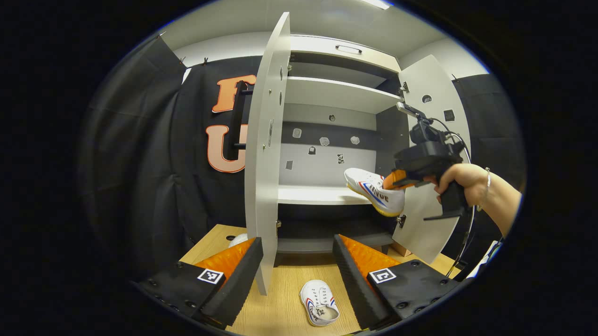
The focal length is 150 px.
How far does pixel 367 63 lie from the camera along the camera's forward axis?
463 mm

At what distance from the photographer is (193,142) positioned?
749 millimetres

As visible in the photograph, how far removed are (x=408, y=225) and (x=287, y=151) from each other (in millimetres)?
576

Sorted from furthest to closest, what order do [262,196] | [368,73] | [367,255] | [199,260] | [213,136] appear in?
[213,136] → [368,73] → [199,260] → [262,196] → [367,255]

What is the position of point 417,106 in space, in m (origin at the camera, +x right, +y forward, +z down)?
(0.430, 0.374, -0.254)

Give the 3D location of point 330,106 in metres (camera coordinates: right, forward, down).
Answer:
(0.151, 0.650, -0.331)

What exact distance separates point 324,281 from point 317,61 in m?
0.982

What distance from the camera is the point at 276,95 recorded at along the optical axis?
0.253m

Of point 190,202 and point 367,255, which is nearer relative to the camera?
point 367,255

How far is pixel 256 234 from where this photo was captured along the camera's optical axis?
16.9cm

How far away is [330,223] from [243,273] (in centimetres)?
58.2

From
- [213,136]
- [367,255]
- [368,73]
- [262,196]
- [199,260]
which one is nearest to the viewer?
[367,255]

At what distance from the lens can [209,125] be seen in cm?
75.2

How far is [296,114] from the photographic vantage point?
63.5cm

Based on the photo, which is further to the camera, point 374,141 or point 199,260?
point 374,141

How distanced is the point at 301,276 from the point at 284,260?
0.112 metres

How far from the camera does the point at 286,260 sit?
0.473m

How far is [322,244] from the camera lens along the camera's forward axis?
448 mm

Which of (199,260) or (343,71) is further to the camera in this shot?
(343,71)

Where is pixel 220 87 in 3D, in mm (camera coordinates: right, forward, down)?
(-514, 760, -606)

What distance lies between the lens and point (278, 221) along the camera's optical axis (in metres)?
0.411

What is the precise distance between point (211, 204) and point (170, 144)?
481mm

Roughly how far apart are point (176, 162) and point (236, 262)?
0.877 meters
